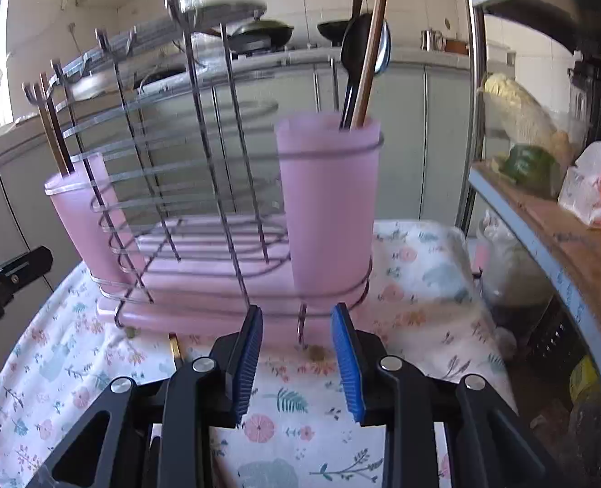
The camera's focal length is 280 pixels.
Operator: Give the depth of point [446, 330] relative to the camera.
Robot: 0.19 m
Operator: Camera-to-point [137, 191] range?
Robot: 1.02 m
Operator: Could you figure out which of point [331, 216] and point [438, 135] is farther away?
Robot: Point [438, 135]
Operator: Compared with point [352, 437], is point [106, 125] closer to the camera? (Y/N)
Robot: N
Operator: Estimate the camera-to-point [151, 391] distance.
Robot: 0.07 m
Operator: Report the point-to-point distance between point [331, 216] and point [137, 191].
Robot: 1.14 m
